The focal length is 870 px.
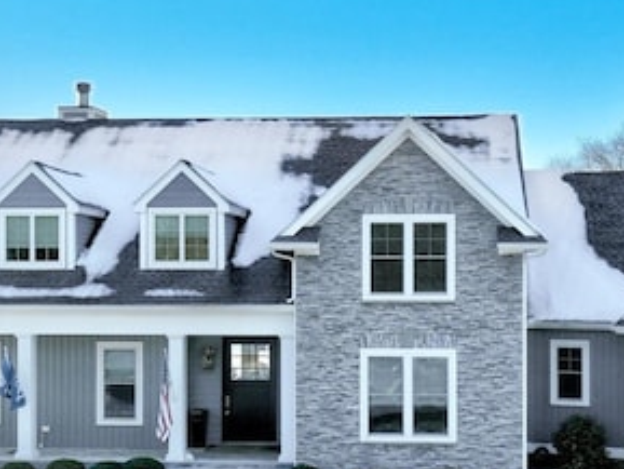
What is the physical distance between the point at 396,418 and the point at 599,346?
547cm

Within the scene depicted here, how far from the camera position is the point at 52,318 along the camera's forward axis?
63.5ft

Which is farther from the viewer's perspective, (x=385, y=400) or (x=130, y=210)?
(x=130, y=210)

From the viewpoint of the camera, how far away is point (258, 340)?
2048cm

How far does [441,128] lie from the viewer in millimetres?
22120

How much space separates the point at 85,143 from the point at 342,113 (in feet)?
23.3

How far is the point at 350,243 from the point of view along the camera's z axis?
18.4 meters

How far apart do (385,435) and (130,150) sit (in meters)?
10.3

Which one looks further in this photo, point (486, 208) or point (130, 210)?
point (130, 210)

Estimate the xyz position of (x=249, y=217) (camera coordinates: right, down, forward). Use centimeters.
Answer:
(-145, -39, 2067)

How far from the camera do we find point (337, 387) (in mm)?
18148

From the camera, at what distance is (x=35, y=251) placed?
66.5 feet

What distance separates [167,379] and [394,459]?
16.7 ft

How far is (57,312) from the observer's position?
19320 millimetres

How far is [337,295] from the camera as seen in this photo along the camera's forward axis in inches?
719

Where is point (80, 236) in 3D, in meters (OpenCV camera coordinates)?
(-5.32, 0.07, 20.50)

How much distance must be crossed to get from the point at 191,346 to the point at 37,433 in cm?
392

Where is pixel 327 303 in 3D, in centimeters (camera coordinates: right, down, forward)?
(33, 146, 1829)

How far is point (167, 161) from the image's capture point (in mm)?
22572

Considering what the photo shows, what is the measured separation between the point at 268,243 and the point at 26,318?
18.1 feet
